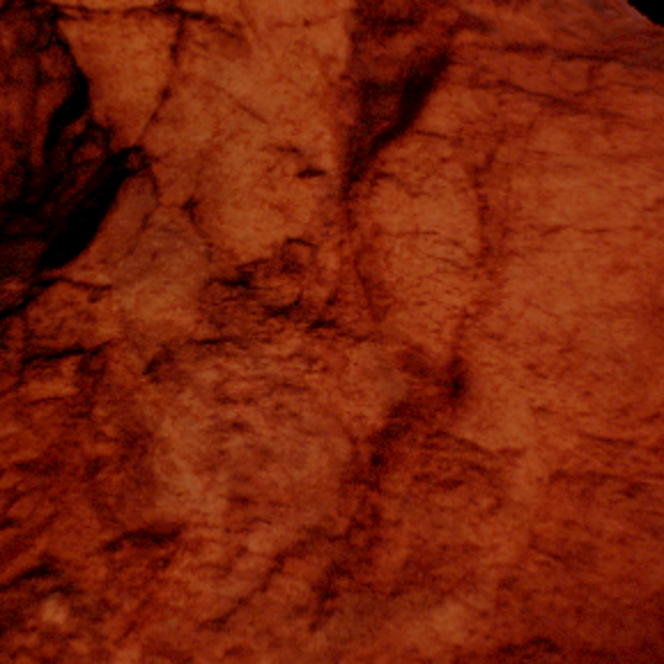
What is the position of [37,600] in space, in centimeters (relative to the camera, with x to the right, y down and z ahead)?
(-211, 193, 514)

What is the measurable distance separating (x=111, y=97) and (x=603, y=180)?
4978mm

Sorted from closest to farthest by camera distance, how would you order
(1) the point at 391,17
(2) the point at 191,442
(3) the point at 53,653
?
1. (3) the point at 53,653
2. (2) the point at 191,442
3. (1) the point at 391,17

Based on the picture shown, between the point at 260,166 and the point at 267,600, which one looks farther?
the point at 260,166

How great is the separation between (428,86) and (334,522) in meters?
4.47

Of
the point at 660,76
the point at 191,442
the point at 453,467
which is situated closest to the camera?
the point at 191,442

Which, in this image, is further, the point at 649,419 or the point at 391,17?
the point at 391,17

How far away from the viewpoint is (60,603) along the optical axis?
5.15 m

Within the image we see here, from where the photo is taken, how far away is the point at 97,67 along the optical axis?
7.35 metres

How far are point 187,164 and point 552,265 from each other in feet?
11.7

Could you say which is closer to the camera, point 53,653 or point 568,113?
point 53,653

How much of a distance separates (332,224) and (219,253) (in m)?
1.04

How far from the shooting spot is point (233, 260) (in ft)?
20.9

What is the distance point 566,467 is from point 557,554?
72 centimetres

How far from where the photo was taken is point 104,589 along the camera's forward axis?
521 cm

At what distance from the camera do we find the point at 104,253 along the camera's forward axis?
21.5 feet

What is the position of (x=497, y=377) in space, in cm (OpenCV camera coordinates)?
(140, 40, 634)

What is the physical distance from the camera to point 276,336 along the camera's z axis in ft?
19.9

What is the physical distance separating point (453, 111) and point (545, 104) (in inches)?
42.2

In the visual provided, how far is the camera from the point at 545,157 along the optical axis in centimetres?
742

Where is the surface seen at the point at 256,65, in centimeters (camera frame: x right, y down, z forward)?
(-77, -269, 746)

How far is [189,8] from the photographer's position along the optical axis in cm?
750

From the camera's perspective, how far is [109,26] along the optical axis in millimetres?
7387
